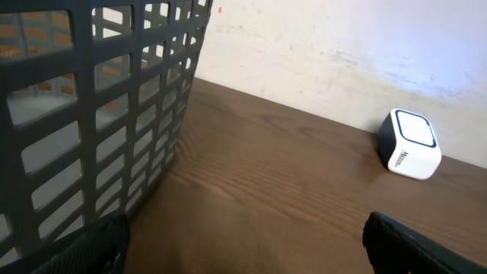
(1) Is the grey basket near (x=99, y=55) within a radius of 2.8 inches around the gripper fingertips?
Solution: No.
